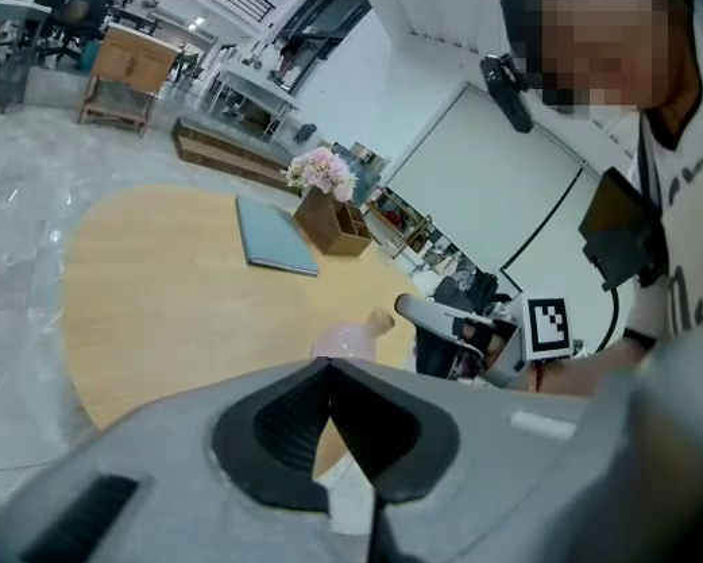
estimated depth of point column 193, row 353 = 16 cm
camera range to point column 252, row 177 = 170 cm
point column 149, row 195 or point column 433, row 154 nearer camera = Point column 149, row 195
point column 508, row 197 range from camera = 194 cm
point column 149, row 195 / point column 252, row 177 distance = 186 cm
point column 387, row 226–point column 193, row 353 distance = 214 cm
